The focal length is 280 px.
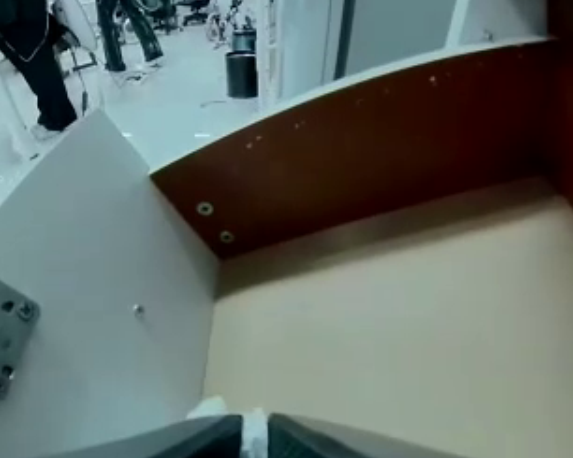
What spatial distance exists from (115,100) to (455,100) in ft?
7.334

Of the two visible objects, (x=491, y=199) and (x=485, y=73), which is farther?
(x=491, y=199)

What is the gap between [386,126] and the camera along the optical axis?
0.169 m

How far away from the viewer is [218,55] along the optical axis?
265.3 centimetres

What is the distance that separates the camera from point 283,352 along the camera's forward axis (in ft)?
0.543

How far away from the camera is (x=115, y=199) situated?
14.8 cm

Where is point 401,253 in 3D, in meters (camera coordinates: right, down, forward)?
(0.077, 0.015, 0.185)

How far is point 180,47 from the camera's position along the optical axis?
2.953 m

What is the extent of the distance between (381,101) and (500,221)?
11.1 cm

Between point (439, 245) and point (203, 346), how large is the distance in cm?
17.4

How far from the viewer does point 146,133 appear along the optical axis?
135.3cm

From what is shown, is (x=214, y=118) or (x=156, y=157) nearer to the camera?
(x=156, y=157)

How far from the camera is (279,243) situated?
9.06 inches

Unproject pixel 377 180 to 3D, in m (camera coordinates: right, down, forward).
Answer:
(0.062, -0.034, 0.195)

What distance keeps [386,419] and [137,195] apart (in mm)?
194

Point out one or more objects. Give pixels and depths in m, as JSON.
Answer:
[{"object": "open drawer", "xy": [444, 346], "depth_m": 0.135}]

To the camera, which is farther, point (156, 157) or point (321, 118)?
point (156, 157)

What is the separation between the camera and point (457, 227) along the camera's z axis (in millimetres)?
182
